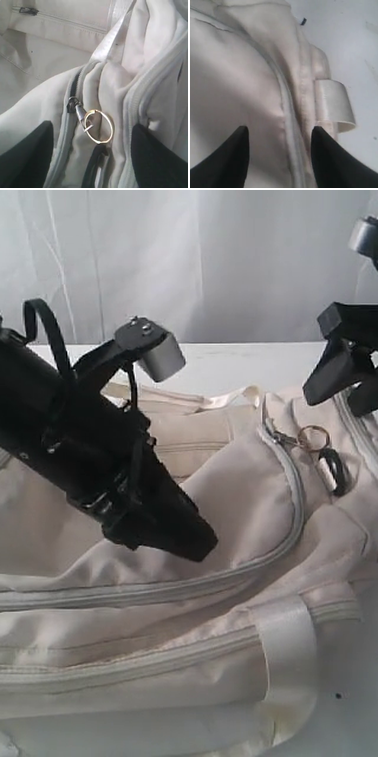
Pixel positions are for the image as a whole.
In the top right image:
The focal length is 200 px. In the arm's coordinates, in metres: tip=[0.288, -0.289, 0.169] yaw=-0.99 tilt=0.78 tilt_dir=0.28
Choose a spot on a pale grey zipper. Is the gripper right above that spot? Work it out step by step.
Pale grey zipper: at (288, 121)
Going straight down, the gripper lands at: (266, 146)
Gap right in the image ≈ 0.018 m
Gap up in the image ≈ 0.020 m
Image right, in the arm's axes = (cos(yaw), sin(yaw)) = (cos(-0.99), sin(-0.99)) = (0.549, -0.836)
Image up, in the arm's axes = (-sin(yaw), cos(yaw)) = (0.836, 0.549)
Move = gap right · image right + gap up · image up = 0.018 · (0.549, -0.836) + 0.020 · (0.836, 0.549) = (0.027, -0.004) m
Goal = tip + move = (0.288, -0.289) + (0.027, -0.004) = (0.315, -0.293) m
Distance to move = √(0.027² + (-0.004)²) = 0.027 m
Lined up (within 0.02 m)? 0.027 ≥ 0.02, so no
